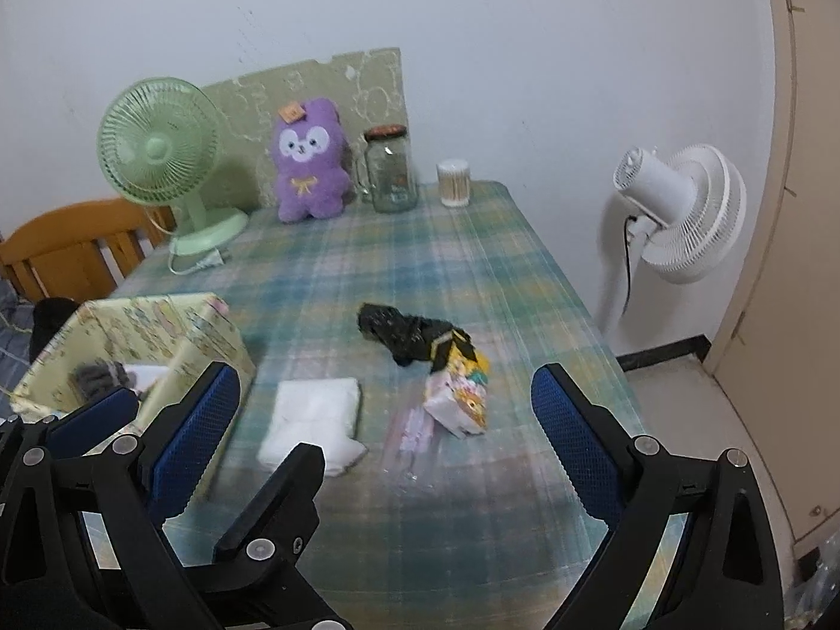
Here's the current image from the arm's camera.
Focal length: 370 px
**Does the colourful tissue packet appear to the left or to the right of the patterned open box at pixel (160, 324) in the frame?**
right

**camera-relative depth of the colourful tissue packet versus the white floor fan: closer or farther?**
closer

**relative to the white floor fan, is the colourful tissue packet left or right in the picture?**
left

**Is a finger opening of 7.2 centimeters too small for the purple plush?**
yes

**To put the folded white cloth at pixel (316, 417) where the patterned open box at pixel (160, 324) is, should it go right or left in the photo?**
left

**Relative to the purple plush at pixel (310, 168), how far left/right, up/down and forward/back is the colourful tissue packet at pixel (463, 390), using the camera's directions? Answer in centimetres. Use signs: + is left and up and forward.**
[-18.5, -25.5, -35.8]

